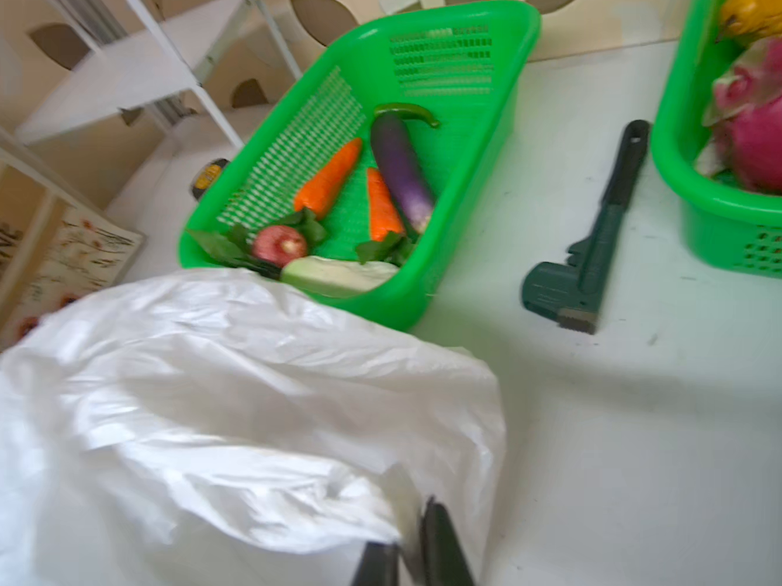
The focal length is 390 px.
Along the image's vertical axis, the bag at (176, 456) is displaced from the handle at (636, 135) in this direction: down.
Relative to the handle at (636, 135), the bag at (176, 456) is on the left in the image.
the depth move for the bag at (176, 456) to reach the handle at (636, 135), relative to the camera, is farther
